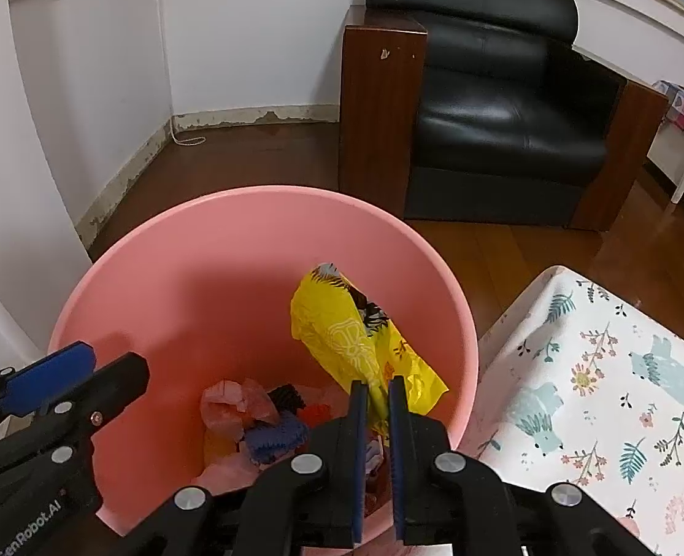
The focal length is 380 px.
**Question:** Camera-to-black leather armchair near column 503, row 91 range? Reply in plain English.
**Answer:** Looks like 98.3 centimeters.

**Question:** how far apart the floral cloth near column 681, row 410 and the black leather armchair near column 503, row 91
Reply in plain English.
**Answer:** Looks like 109.1 centimeters.

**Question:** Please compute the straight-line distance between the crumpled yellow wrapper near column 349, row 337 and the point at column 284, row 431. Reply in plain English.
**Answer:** Straight line: 18.5 centimeters.

